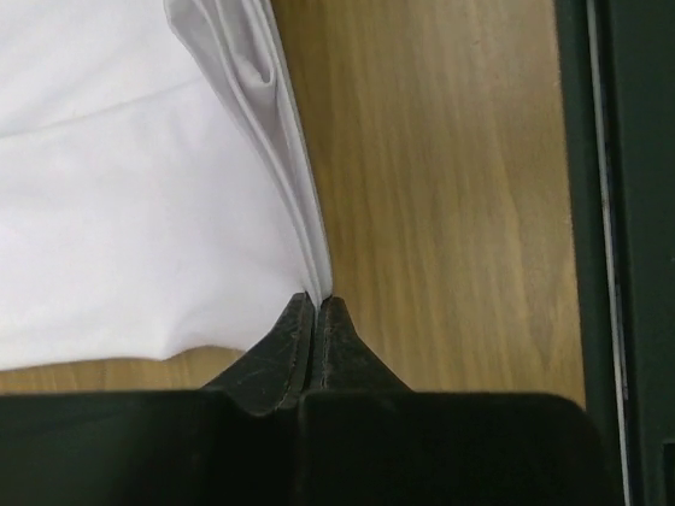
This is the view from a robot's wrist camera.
Query: Quick one: depth of the surface at (25, 192), in inches? Digits only.
Result: 9.3
Query: So how far is the white t-shirt at (130, 198) from the surface at (297, 25), in inches? Digits only.
Result: 4.5
Query: Looking at this photo, what's the depth of the surface at (251, 304), in inches? Digits only.
Result: 8.9
Query: Report the depth value at the white t-shirt at (130, 198). [inches] Digits only.
Result: 9.1
Query: Please report the distance between the lens and the surface at (459, 63). [inches] Digits only.
Result: 8.3
